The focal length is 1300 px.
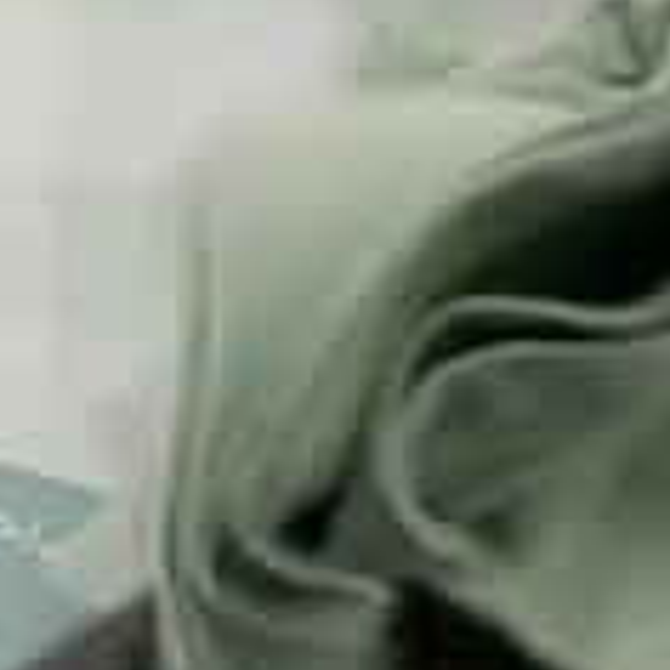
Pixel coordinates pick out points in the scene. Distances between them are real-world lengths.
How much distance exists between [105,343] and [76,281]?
18mm

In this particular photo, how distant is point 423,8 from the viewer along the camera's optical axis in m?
0.27

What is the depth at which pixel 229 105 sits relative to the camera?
0.30 metres

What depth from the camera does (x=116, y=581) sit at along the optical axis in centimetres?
32.7

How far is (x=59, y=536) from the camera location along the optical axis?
34.0cm

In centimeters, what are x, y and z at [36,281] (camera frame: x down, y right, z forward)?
(-1.4, -7.8, 33.7)

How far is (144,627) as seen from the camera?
17.2 centimetres

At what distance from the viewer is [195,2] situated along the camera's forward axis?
301 millimetres

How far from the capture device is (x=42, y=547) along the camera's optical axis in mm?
343

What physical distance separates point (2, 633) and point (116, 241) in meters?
0.12

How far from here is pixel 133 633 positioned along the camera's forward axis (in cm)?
16.9

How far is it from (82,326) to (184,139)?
5.8 centimetres

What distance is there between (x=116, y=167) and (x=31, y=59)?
39mm

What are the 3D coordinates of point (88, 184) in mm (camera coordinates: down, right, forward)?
(-38, -62, 324)

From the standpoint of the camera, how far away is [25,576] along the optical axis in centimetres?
34.8

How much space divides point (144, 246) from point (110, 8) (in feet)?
0.19

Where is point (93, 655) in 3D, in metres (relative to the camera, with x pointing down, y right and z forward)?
(0.040, -0.030, 0.161)
